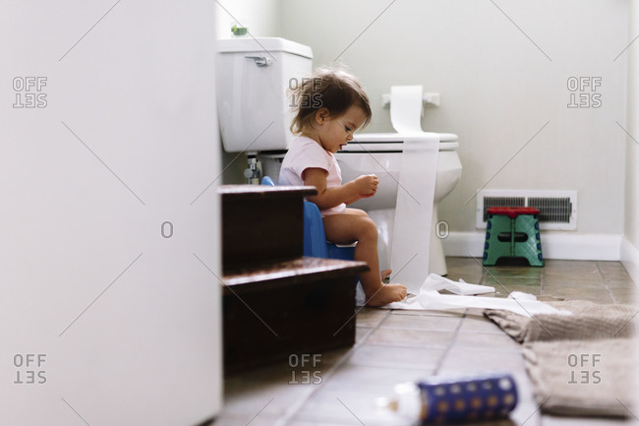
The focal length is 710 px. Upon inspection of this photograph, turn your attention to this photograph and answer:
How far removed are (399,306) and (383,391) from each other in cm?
65

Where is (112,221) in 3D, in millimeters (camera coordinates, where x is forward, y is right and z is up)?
(904, -265, -11)

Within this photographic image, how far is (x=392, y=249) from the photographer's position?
2098 mm

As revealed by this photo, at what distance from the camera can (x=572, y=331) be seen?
1396mm

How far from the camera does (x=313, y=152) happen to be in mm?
1787

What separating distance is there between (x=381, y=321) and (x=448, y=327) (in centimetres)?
16

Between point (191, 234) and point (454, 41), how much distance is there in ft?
6.63

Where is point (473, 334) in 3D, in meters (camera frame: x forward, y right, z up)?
(1.50, 0.33, -0.26)

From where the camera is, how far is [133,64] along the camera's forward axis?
91 centimetres

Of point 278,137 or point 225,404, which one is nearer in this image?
point 225,404

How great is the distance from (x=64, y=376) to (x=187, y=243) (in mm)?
231

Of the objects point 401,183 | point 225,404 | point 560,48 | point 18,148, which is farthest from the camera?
point 560,48

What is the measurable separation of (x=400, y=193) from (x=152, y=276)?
1292mm

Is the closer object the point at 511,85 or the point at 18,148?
the point at 18,148

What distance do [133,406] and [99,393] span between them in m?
0.05

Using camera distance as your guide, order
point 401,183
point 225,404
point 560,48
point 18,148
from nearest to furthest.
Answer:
point 18,148 < point 225,404 < point 401,183 < point 560,48

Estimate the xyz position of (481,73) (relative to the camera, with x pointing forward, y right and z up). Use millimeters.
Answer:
(2727, 625, 540)

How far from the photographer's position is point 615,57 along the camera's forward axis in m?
2.60

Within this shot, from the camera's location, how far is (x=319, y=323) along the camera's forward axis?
139 cm

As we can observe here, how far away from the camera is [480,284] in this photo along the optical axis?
2109 millimetres

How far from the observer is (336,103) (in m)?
1.84

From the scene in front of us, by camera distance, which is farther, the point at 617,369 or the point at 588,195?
the point at 588,195

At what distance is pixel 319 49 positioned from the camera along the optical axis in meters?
2.87
